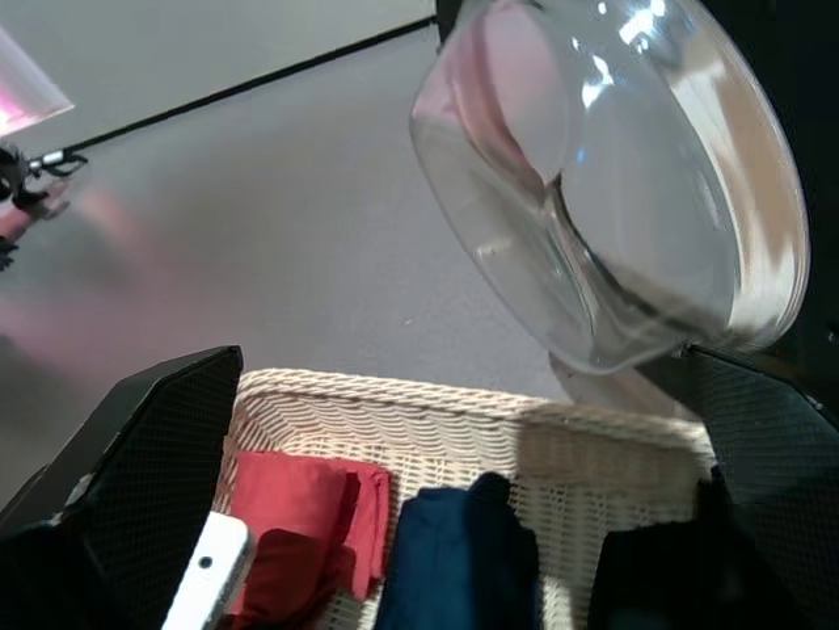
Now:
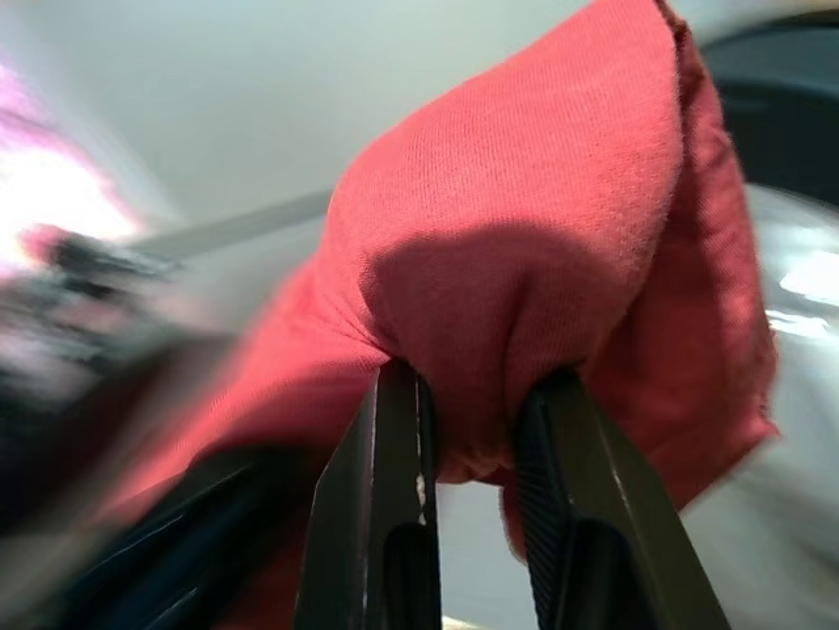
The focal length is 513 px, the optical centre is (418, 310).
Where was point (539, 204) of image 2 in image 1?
out of view
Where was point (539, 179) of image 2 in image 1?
out of view
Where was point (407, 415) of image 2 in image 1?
on the gripper
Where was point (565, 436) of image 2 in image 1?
on the gripper
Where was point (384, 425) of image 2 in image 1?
on the gripper
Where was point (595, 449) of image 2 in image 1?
on the gripper
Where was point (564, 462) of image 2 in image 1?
on the gripper
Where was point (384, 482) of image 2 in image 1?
on the gripper
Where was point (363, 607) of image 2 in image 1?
on the gripper
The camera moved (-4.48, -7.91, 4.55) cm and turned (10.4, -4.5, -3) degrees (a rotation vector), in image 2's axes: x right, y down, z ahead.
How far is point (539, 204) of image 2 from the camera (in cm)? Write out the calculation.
Match in image 1: out of view, so can't triangulate
Depth ≈ 8.2 cm
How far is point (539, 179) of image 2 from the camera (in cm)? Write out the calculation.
Match in image 1: out of view, so can't triangulate
Depth ≈ 8.4 cm
